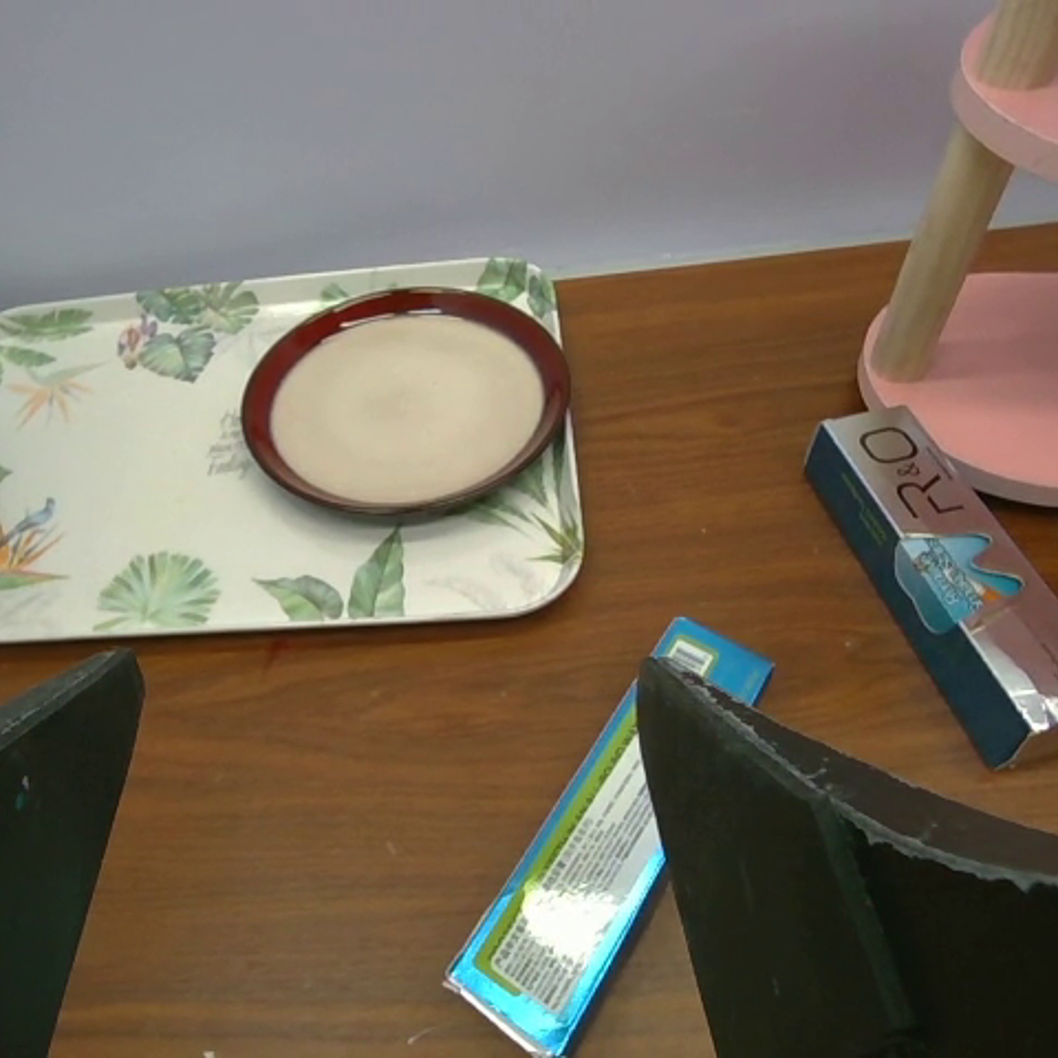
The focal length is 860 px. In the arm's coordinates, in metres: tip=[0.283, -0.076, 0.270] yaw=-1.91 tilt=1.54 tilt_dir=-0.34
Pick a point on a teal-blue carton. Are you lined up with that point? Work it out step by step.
Teal-blue carton: at (534, 964)
Spot straight below the gripper: (485, 979)
Offset right in the picture ~ 0.018 m
Offset up in the picture ~ 0.005 m
Picture right, in the arm's axes = (cos(yaw), sin(yaw)) = (cos(-1.91), sin(-1.91)) = (-0.333, -0.943)
Picture up, in the arm's axes = (-sin(yaw), cos(yaw)) = (0.943, -0.333)
Move = offset right * picture right + offset up * picture up = 0.018 * (-0.333, -0.943) + 0.005 * (0.943, -0.333) = (-0.001, -0.019) m
Target = tip + move = (0.283, -0.076) + (-0.001, -0.019) = (0.282, -0.095) m
Length of the move = sqrt((-0.001)**2 + (-0.019)**2) = 0.019 m
Lined up (within 0.02 m)? 0.019 < 0.02, so yes
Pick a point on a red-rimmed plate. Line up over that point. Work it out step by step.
Red-rimmed plate: at (406, 402)
Spot straight below the gripper: (485, 979)
Offset right in the picture ~ -0.035 m
Offset up in the picture ~ 0.339 m
Picture right, in the arm's axes = (cos(yaw), sin(yaw)) = (cos(-1.91), sin(-1.91)) = (-0.333, -0.943)
Picture up, in the arm's axes = (-sin(yaw), cos(yaw)) = (0.943, -0.333)
Move = offset right * picture right + offset up * picture up = -0.035 * (-0.333, -0.943) + 0.339 * (0.943, -0.333) = (0.331, -0.080) m
Target = tip + move = (0.283, -0.076) + (0.331, -0.080) = (0.614, -0.156) m
Length of the move = sqrt(0.331**2 + (-0.080)**2) = 0.341 m
Lined up already (within 0.02 m)? 0.341 >= 0.02, so no
